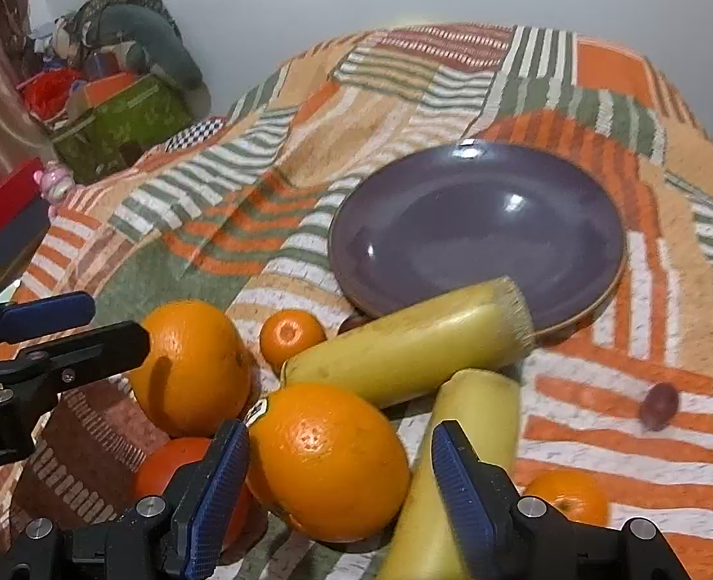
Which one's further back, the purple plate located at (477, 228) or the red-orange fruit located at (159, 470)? The purple plate
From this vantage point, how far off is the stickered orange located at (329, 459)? 10.9 centimeters
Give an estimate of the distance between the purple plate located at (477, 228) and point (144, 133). 149.5 centimeters
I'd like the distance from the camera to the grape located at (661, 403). 14.0 centimeters
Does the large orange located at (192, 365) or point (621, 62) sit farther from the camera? Point (621, 62)
